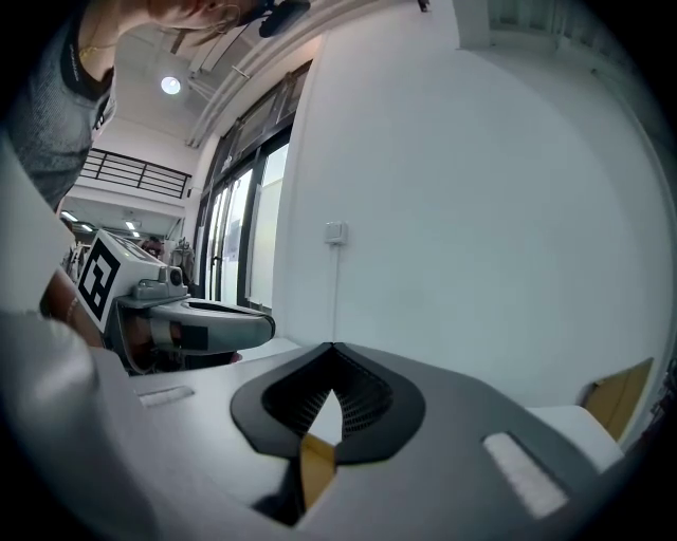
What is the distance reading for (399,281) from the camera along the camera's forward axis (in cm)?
49.0

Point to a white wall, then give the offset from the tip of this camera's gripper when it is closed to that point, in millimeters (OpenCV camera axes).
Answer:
[476, 210], offset (422, -220, 268)

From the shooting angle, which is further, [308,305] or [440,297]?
[308,305]

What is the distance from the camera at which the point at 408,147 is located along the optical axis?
48.3cm

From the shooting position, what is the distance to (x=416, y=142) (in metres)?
0.468

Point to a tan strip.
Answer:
(315,467)

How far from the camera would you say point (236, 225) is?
1.753m

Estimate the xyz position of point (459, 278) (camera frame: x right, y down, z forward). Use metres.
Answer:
(0.353, 0.035, 0.397)

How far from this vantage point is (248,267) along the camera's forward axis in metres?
1.545

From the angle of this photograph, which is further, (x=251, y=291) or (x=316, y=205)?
(x=251, y=291)

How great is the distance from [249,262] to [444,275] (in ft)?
5.475

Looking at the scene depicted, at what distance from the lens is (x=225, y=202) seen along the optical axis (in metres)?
2.015

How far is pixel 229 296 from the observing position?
5.779 feet

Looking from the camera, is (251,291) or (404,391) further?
(251,291)

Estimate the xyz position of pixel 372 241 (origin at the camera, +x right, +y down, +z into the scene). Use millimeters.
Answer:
(123, -88, 546)

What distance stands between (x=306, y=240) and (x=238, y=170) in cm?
218.6

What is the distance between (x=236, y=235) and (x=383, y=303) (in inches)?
74.44

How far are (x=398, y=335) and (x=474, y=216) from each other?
440mm

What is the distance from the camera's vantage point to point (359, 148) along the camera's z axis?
589mm
